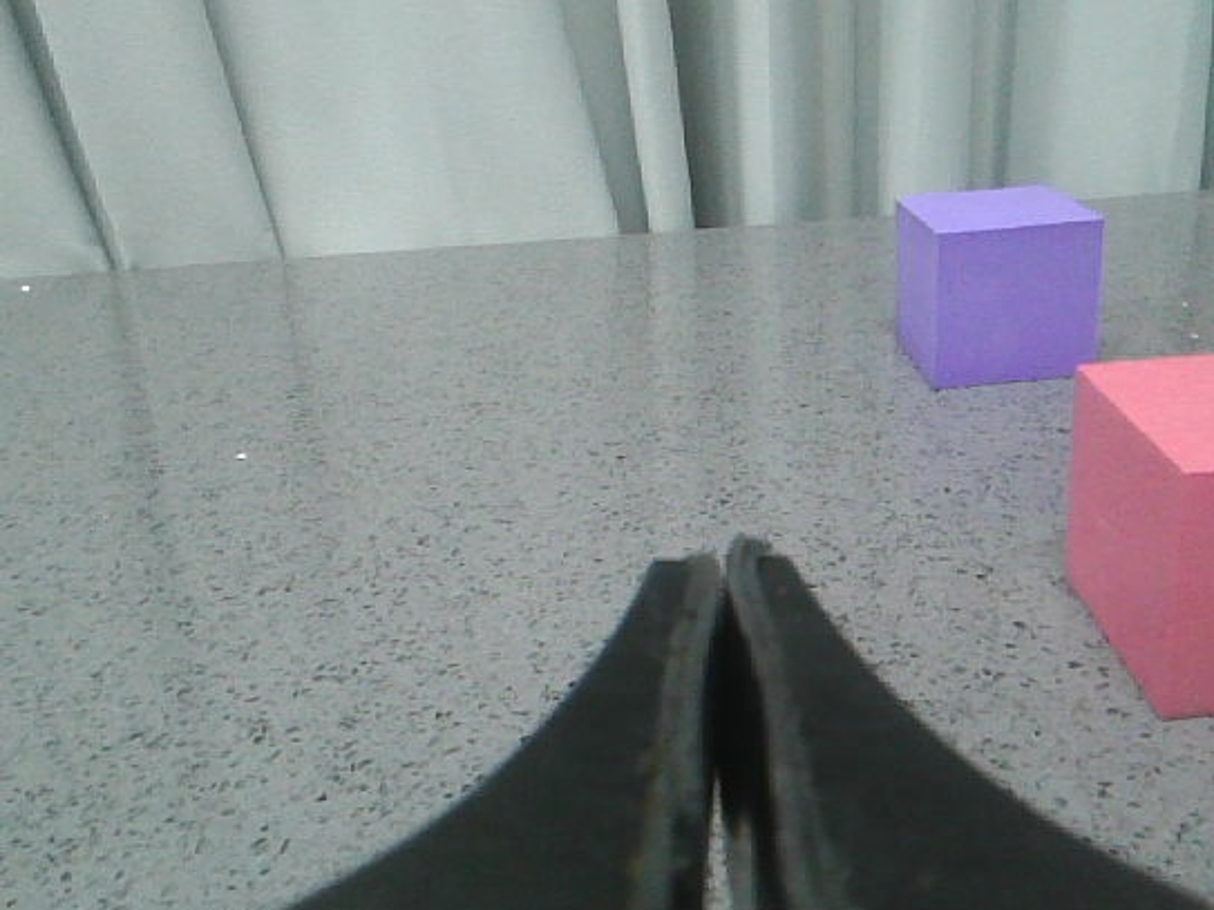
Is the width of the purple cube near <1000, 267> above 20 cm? no
